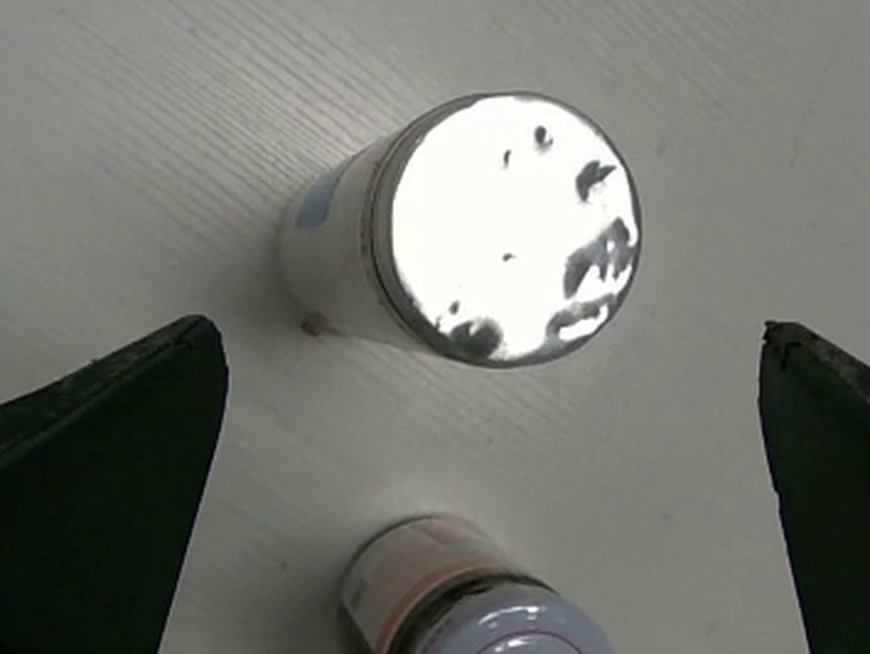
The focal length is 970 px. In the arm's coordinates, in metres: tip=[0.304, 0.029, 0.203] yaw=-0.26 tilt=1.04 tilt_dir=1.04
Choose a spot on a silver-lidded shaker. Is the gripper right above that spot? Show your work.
Silver-lidded shaker: at (505, 227)
Going straight down, the gripper lands at: (392, 337)
Offset right in the image ≈ 0.021 m
Offset up in the image ≈ 0.022 m
Image right, in the arm's axes = (cos(yaw), sin(yaw)) = (cos(-0.26), sin(-0.26)) = (0.966, -0.257)
Image up, in the arm's axes = (-sin(yaw), cos(yaw)) = (0.257, 0.966)
Move = offset right × image right + offset up × image up = 0.021 × (0.966, -0.257) + 0.022 × (0.257, 0.966) = (0.026, 0.016) m
Target = tip + move = (0.304, 0.029) + (0.026, 0.016) = (0.330, 0.045) m
Length of the move = √(0.026² + 0.016²) = 0.031 m
Lined up (within 0.02 m)? 0.031 ≥ 0.02, so no
